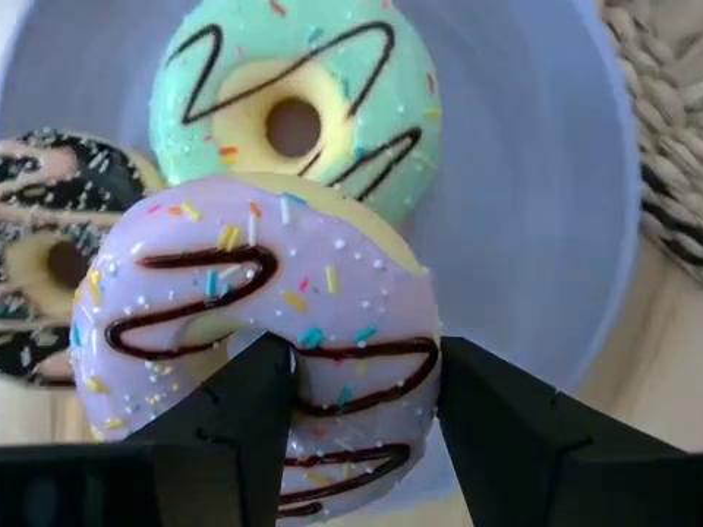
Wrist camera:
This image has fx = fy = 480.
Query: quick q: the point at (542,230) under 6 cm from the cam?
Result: no
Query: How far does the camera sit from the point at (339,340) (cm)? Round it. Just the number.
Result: 9
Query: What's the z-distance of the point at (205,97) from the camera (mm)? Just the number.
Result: 125
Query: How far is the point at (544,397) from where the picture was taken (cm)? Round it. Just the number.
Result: 7
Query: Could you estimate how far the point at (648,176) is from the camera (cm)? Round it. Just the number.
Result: 14
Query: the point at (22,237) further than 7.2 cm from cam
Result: yes
